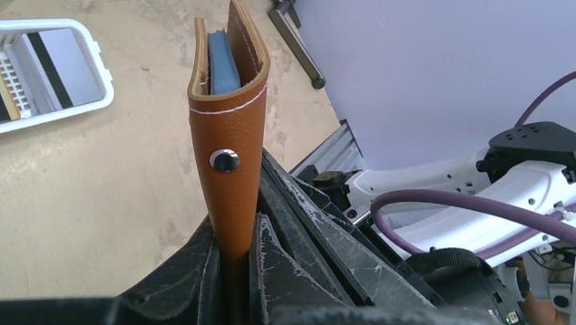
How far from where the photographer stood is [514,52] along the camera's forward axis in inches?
26.76

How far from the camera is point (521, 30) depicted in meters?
0.660

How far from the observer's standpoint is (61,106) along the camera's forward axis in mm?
393

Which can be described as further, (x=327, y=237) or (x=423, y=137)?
(x=423, y=137)

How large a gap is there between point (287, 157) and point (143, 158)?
0.976ft

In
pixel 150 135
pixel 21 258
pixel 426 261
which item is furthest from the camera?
pixel 150 135

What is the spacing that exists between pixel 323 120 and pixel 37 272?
61.7 cm

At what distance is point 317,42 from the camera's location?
859mm

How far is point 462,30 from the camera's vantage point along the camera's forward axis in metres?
0.704

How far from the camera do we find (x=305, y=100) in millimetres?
819

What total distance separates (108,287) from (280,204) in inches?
13.98

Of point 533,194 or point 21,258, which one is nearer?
point 533,194

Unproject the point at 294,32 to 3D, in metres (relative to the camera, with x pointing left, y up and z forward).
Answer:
(-0.012, 0.272, 0.808)

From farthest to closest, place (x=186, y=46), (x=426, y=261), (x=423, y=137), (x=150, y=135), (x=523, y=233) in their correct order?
(x=423, y=137), (x=186, y=46), (x=150, y=135), (x=523, y=233), (x=426, y=261)

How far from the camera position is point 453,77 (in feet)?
2.453

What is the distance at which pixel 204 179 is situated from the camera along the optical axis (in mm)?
94

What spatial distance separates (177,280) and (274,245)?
3.1 centimetres

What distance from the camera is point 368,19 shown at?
77.9cm

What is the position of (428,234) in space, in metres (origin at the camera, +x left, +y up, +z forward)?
(-0.115, -0.060, 0.331)

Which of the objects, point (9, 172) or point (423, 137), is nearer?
point (9, 172)

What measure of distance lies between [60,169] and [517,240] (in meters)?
0.450

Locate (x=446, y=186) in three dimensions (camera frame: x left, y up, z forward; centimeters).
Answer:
(-17.7, -2.7, 44.9)

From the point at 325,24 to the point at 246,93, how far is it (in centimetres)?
80.3
